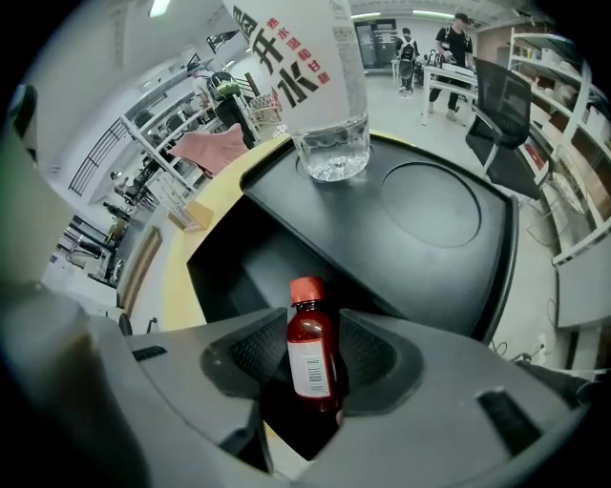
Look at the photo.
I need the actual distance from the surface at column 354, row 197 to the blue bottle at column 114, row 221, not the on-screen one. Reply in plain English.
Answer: I'd need a view that shows the blue bottle, and this one doesn't.
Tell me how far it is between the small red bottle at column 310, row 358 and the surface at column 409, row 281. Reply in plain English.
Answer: My estimate is 0.086 metres.
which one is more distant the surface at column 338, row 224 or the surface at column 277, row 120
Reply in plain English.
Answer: The surface at column 277, row 120 sits farther back.
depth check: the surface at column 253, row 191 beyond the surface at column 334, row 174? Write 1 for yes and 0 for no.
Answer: 1
